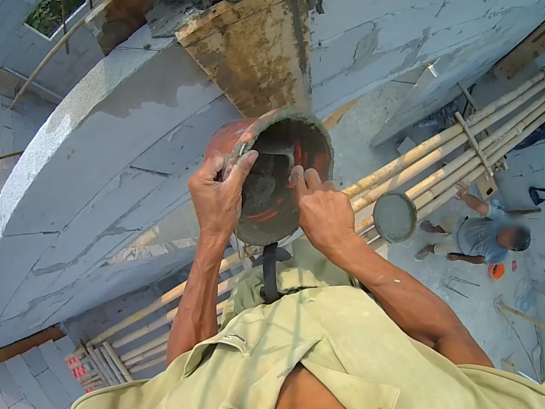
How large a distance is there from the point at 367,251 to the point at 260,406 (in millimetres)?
274

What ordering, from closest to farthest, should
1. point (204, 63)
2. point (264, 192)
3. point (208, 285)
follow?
1. point (204, 63)
2. point (208, 285)
3. point (264, 192)

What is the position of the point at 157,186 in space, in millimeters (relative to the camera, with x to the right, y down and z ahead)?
(-316, -50, 698)

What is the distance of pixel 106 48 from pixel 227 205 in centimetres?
29.3

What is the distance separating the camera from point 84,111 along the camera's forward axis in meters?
0.296

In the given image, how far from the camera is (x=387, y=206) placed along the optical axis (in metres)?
1.222

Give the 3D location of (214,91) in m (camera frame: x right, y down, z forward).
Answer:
(-0.106, -0.200, 0.445)

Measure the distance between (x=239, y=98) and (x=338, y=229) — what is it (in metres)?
0.295

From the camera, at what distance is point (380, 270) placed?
37.1 cm

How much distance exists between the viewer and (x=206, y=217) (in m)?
0.359

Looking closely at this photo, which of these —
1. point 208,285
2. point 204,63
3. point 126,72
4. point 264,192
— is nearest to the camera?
point 126,72

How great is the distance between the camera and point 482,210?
1409mm

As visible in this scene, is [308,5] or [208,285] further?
[208,285]

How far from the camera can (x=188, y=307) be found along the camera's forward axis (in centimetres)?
36.9

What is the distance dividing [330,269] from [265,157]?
0.270 m

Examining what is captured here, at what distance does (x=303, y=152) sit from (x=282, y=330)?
1.174 ft

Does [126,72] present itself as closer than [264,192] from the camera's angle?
Yes

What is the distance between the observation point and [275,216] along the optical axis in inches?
21.46

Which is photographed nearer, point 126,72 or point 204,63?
point 126,72

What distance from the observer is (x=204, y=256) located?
1.206 feet

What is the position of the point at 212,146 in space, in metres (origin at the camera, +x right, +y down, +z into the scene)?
(-0.102, -0.099, 0.451)

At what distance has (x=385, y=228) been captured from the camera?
4.020 feet

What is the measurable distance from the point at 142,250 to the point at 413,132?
9.647 feet
